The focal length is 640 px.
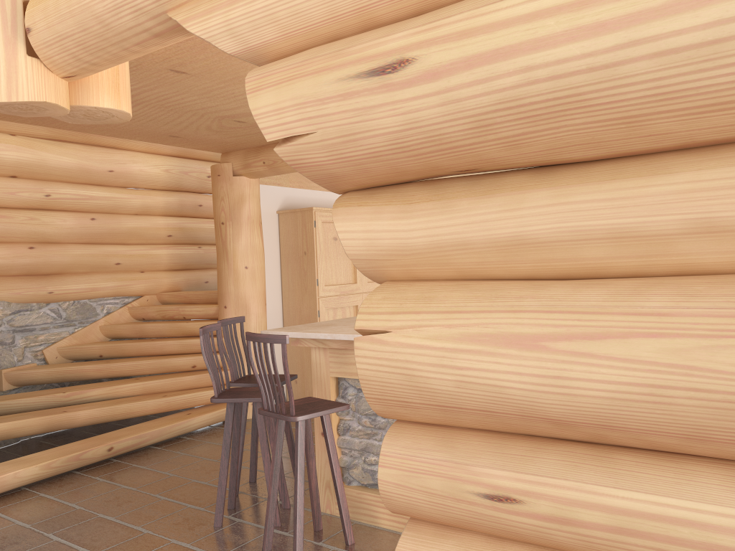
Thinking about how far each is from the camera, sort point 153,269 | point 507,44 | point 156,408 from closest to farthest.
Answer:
point 507,44
point 156,408
point 153,269

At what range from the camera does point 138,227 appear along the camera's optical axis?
7.71 m

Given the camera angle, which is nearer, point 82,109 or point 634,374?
point 634,374

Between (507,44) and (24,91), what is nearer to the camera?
(507,44)

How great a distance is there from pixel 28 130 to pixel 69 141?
0.51 m

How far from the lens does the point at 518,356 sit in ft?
5.51

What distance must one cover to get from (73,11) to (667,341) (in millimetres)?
2871

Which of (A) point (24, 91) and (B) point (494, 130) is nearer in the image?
(B) point (494, 130)

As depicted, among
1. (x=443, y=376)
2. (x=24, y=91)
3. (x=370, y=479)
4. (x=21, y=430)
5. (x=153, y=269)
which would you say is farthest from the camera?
(x=153, y=269)

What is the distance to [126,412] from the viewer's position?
20.5ft

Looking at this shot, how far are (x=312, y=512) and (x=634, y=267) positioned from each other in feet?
9.92

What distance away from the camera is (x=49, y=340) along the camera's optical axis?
691 cm

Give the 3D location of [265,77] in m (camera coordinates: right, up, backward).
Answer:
(-0.35, 0.68, -2.19)

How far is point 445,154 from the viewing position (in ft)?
6.11

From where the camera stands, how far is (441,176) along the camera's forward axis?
2.07 metres

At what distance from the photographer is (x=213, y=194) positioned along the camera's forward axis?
7330mm

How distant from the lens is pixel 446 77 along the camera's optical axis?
1.74 m

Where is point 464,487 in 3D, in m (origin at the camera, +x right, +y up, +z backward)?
(0.28, -0.61, -1.82)

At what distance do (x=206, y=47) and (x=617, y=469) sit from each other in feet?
10.9

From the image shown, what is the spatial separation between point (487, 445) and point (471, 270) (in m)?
0.52

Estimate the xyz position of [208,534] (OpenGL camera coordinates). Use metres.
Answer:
(-1.02, -1.66, -4.09)

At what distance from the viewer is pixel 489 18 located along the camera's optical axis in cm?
169

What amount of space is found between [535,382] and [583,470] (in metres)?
0.26
